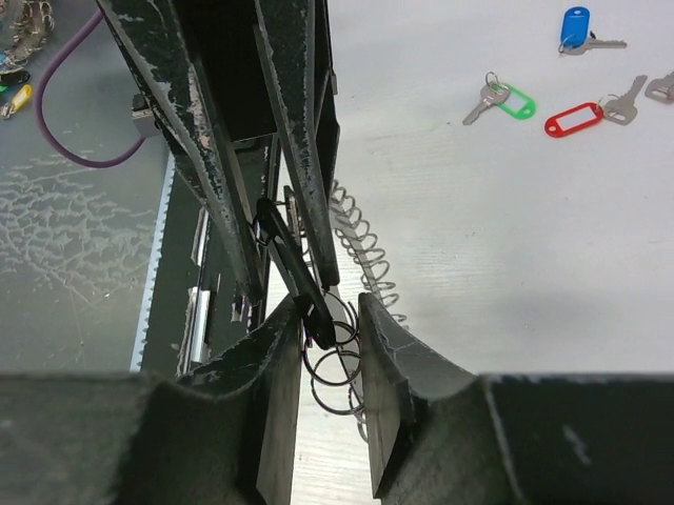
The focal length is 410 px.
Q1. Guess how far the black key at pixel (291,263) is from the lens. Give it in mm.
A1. 124 millimeters.

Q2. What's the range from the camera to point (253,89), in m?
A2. 0.148 meters.

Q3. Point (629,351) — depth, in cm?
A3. 29.9 centimeters.

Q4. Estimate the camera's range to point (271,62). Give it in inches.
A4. 4.1 inches.

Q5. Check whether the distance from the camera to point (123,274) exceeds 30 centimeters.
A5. Yes.

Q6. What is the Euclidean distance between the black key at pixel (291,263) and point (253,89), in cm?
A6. 6.9 centimeters.

